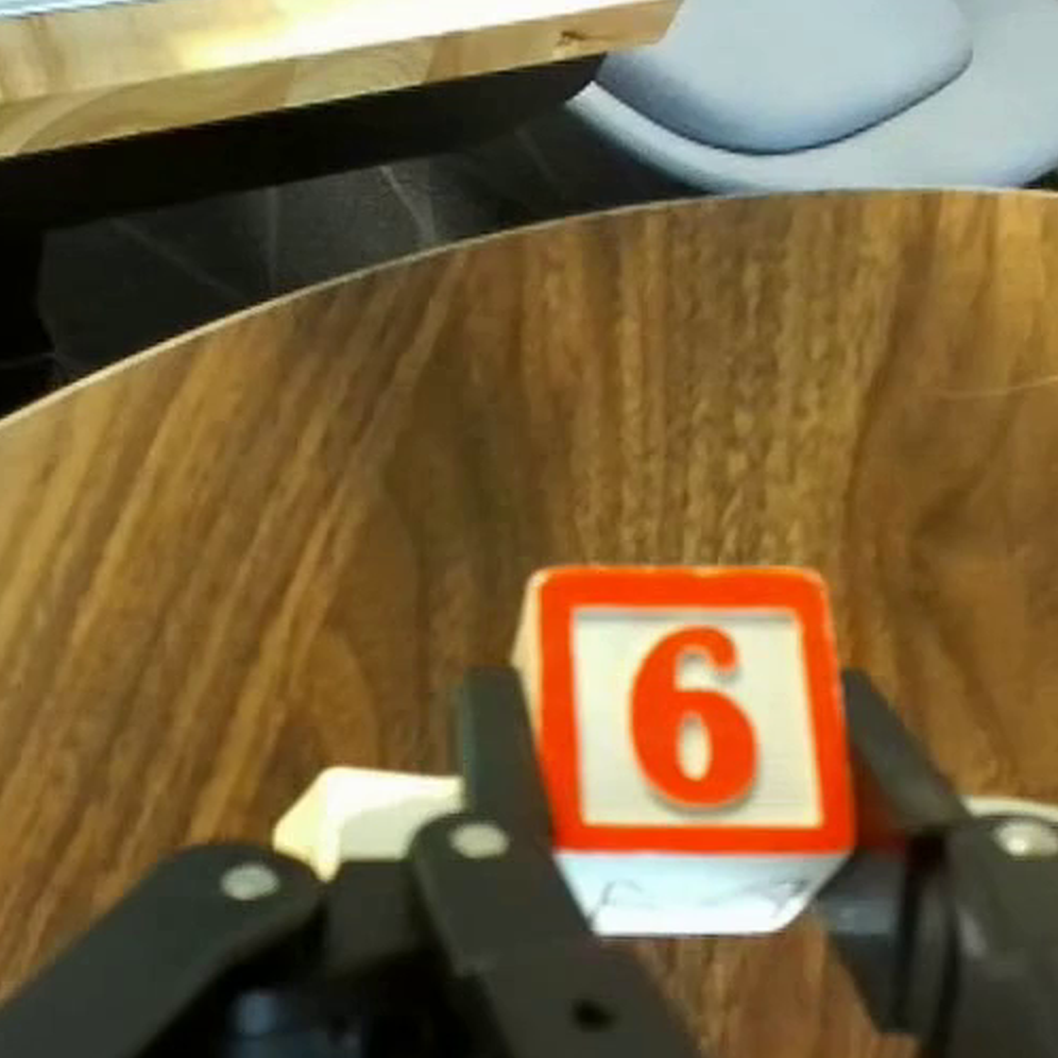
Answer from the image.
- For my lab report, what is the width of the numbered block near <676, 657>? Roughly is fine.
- 3 centimeters
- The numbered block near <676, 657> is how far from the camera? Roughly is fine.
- 15 centimeters
